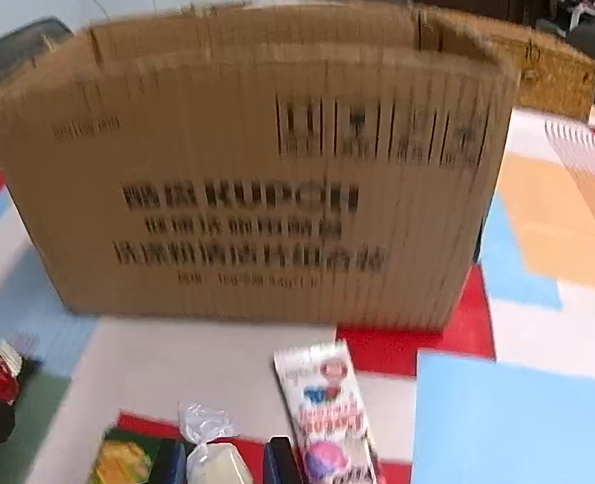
depth from camera for pixel (x=317, y=391) Answer: Approximately 208 millimetres.
Let me check the distance from pixel (x=317, y=391) to pixel (x=453, y=337). Answer: Approximately 92 millimetres.
I'd like to know which is nearer the camera: pixel (x=453, y=337) or pixel (x=536, y=466). Answer: Pixel (x=536, y=466).
Estimate depth: pixel (x=61, y=387). Answer: Approximately 215 millimetres.
How far away from the viewer does pixel (x=31, y=96) sit? Answer: Approximately 155 millimetres.
